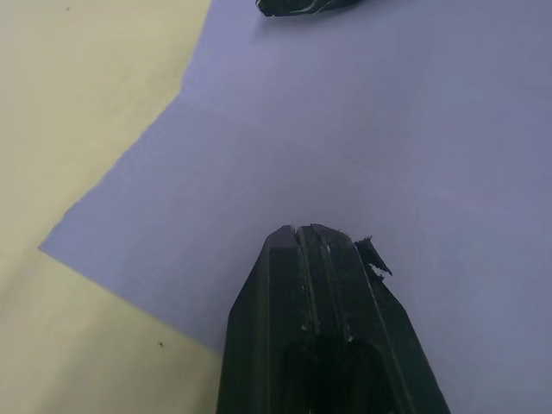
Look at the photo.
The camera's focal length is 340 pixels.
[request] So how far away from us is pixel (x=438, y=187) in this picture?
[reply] Estimated at 10.0 cm.
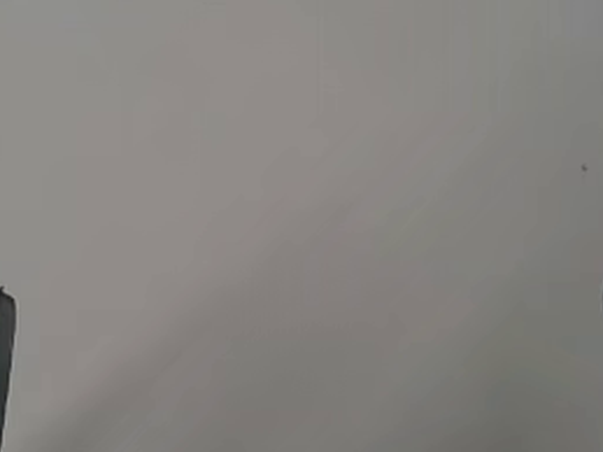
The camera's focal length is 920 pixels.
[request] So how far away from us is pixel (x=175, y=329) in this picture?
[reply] Estimated at 16.6 cm.
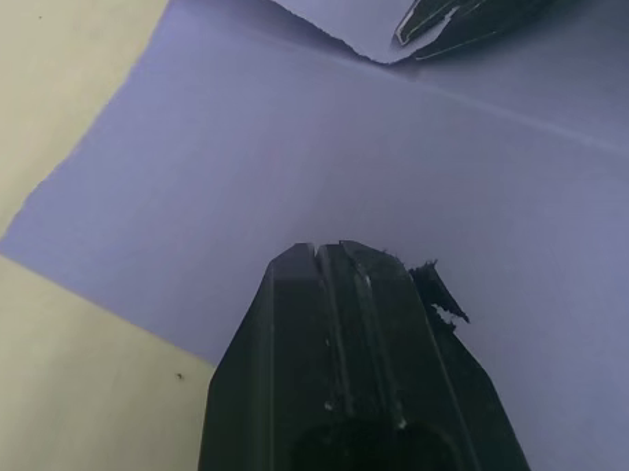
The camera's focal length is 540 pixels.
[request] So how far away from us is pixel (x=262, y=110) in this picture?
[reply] Estimated at 11.5 cm.
